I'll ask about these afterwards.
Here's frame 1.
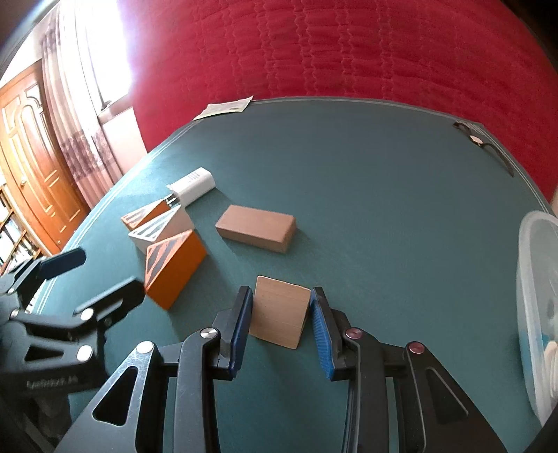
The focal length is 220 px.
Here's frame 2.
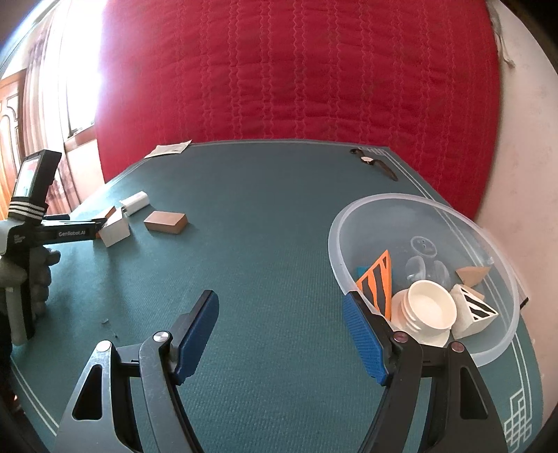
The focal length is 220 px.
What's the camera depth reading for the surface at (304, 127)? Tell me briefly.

Close to 58.1 cm.

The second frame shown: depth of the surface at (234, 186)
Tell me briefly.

Looks like 34.6 cm.

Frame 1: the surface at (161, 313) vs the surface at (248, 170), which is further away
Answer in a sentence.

The surface at (248, 170) is the more distant one.

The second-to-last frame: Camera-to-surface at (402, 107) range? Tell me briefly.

Approximately 36.4 cm.

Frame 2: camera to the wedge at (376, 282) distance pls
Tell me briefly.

About 13.9 cm.

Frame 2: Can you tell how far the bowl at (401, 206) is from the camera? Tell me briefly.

Around 24.3 cm.

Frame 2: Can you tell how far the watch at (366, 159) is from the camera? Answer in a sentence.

The depth is 44.3 cm.

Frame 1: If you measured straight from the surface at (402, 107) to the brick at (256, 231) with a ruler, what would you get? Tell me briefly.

Straight line: 46.3 cm.

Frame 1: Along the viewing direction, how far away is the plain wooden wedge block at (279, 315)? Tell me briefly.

Depth: 10.7 cm.

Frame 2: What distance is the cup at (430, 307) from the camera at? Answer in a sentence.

It's about 13.2 cm away.

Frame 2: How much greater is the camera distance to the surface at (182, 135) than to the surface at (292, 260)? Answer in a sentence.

The surface at (182, 135) sits 42.1 cm further back.

